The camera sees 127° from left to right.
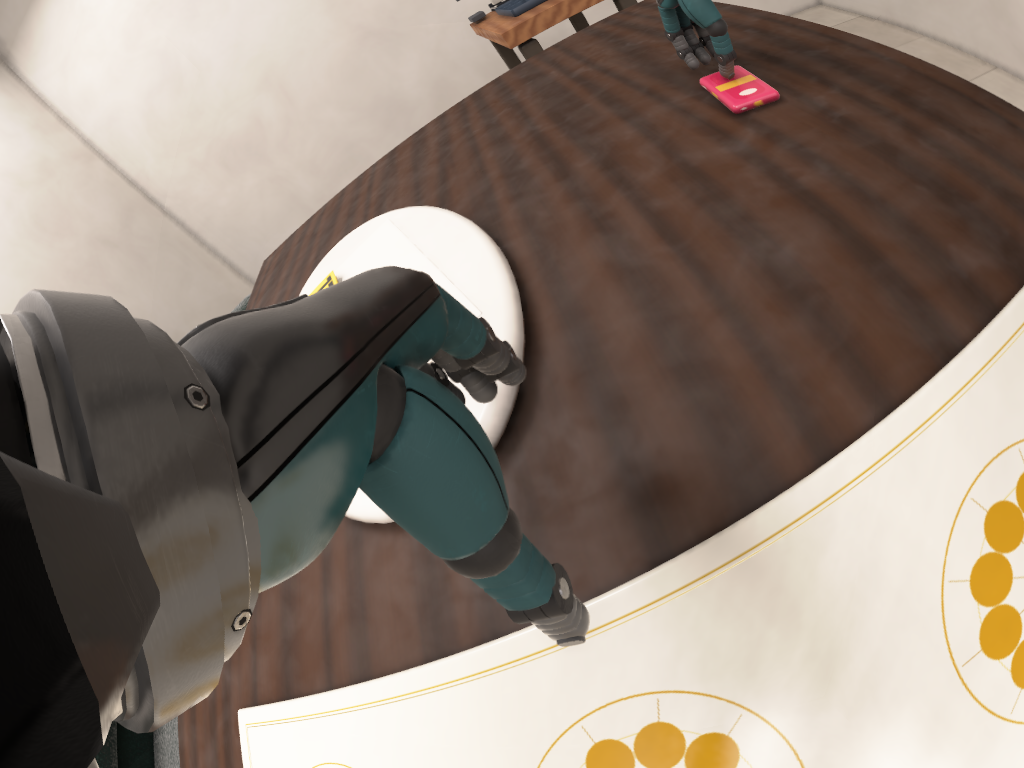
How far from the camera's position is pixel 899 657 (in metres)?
0.119

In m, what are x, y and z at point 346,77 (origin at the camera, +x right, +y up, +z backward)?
(-0.782, 1.448, -1.754)

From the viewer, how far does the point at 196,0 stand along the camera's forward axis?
122.3 centimetres

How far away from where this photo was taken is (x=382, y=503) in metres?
0.094

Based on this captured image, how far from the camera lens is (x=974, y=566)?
4.55 inches

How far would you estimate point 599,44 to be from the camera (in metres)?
0.624

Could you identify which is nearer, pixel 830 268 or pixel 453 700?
pixel 453 700

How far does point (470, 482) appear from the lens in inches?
3.78

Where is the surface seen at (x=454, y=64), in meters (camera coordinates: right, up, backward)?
(-0.275, 1.525, -1.831)

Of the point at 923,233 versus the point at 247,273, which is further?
the point at 247,273

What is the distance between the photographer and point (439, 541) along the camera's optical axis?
0.100m

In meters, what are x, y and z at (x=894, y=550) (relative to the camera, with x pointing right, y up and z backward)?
(0.166, -0.072, -0.143)

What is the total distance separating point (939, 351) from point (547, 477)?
9.52 inches

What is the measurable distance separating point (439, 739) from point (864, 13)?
3.219m

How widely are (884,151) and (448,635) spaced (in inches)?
18.36

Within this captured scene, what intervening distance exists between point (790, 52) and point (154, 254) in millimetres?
2549

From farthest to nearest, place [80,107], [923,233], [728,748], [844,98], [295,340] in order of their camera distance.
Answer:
[80,107], [844,98], [923,233], [728,748], [295,340]

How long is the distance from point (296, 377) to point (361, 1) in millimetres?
2323

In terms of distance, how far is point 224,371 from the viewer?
5.9cm

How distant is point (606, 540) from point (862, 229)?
25.8cm

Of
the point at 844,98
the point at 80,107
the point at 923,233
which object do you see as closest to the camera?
the point at 923,233

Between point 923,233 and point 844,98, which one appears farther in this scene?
point 844,98

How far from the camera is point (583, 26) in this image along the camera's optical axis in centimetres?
132.4
